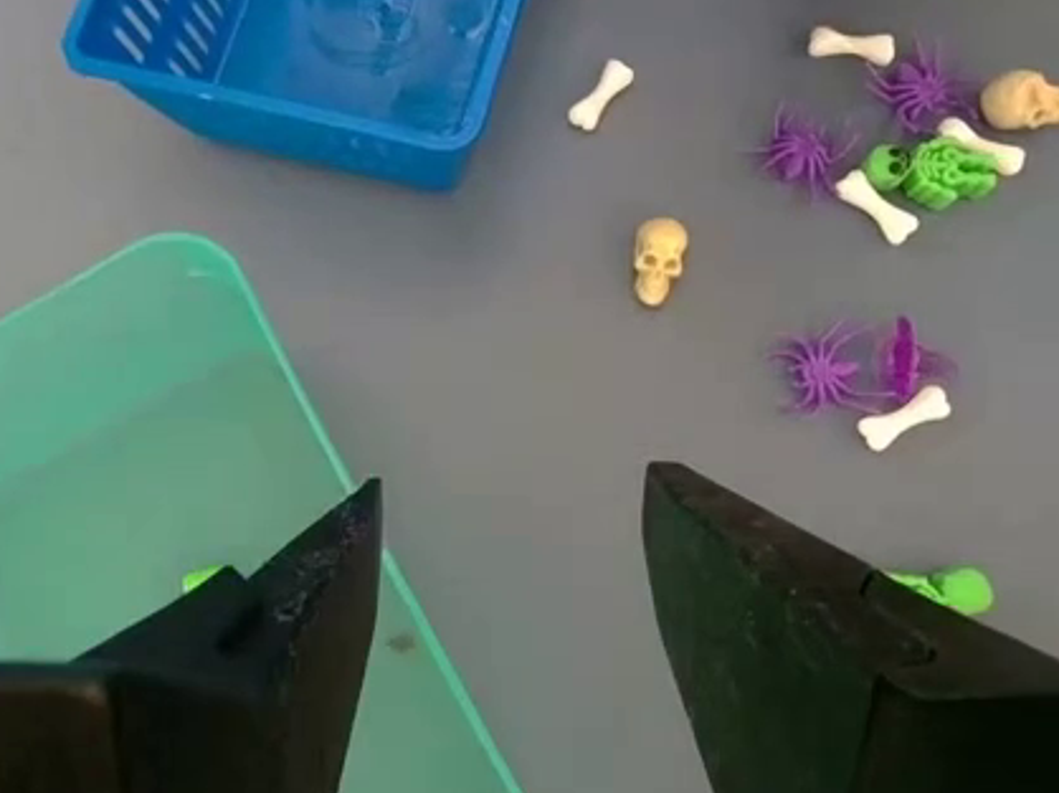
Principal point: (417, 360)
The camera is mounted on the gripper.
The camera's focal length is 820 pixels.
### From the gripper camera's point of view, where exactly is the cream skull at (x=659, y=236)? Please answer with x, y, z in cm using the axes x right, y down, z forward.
(6.9, -3.5, 23.4)

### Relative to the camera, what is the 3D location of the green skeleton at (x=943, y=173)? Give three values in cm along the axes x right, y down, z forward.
(15.1, -5.4, 23.4)

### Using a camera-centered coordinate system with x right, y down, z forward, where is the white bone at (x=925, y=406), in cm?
(13.9, 1.3, 22.3)

